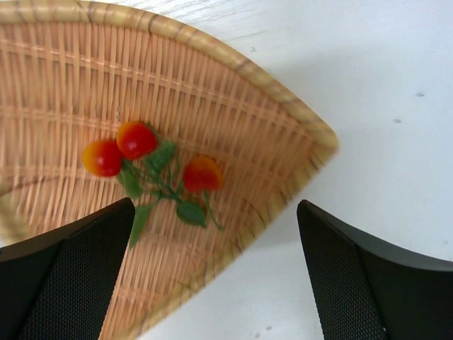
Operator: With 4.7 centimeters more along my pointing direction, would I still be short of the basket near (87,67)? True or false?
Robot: True.
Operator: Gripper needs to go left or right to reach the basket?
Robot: Left.
